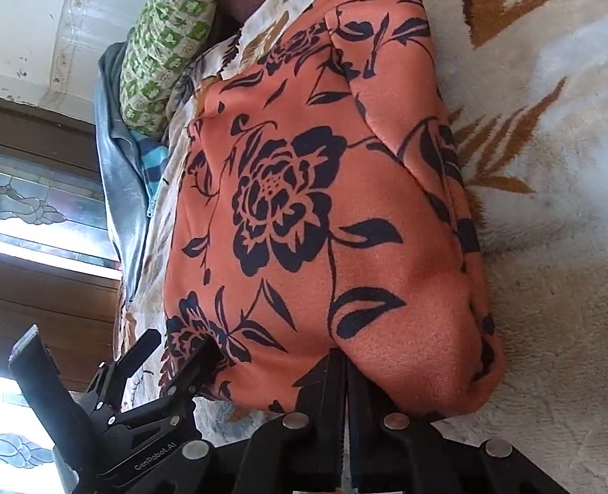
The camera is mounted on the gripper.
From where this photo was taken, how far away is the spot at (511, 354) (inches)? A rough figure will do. Roughly 4 in
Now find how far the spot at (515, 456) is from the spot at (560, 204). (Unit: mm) Roughly 84 mm
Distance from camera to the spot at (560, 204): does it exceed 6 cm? Yes
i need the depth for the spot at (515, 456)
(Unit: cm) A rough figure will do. Roughly 5 cm
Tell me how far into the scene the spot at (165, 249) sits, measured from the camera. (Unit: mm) Roughly 443 mm
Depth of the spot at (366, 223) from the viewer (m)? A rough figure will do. Roughly 0.11 m
